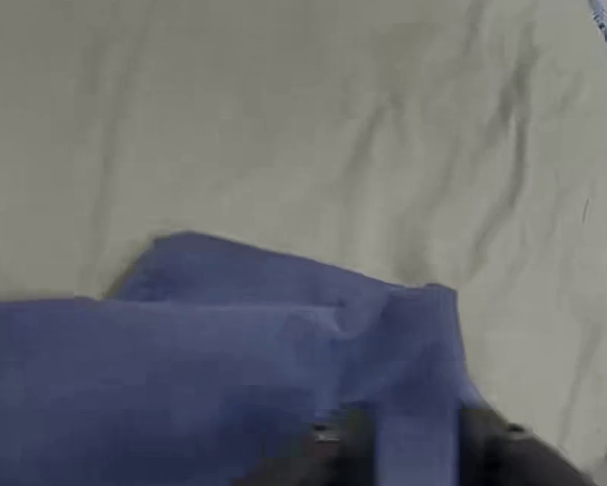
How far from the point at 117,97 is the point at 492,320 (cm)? approx 25.6 centimetres
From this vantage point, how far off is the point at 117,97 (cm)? I'd say 18.0 centimetres.
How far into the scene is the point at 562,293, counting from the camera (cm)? 31.6 centimetres from the camera.
